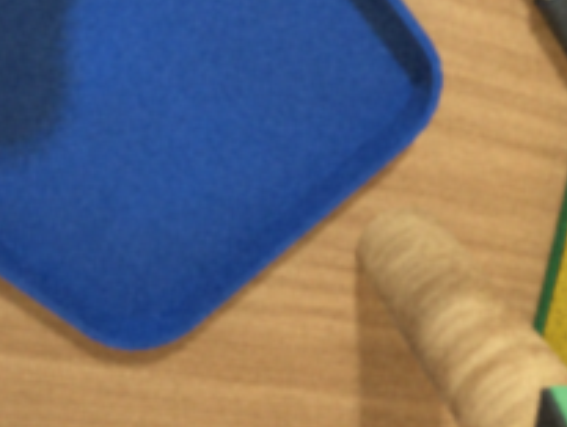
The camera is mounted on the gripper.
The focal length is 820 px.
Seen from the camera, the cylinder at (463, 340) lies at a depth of 8.1 in.
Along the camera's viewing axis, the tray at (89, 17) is 7.8 in out.
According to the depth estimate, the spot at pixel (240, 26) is 8.2 in from the camera.
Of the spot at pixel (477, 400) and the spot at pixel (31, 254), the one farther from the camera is the spot at pixel (31, 254).
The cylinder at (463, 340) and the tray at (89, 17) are 4.8 in apart.
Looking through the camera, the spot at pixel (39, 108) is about 8.1 in away.
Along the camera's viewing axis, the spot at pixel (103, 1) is 7.7 in out.
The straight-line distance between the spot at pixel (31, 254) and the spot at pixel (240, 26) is 3.3 in.
